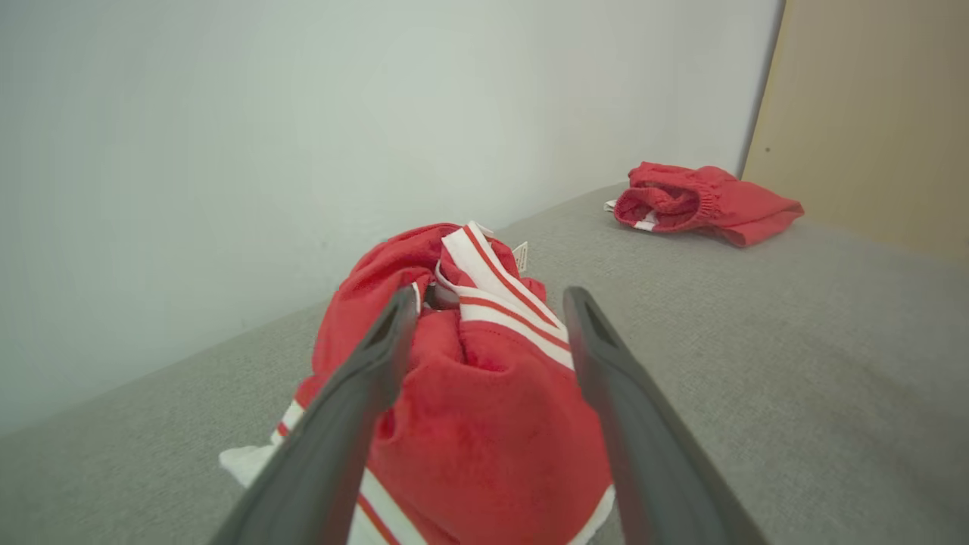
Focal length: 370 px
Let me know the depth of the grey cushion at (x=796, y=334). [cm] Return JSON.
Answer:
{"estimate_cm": 26.4}
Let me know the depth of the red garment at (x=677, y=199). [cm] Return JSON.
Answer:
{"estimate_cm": 38.4}
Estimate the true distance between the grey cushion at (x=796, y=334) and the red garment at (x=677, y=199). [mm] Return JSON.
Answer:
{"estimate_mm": 178}
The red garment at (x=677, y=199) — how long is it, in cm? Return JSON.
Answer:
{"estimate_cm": 18.9}
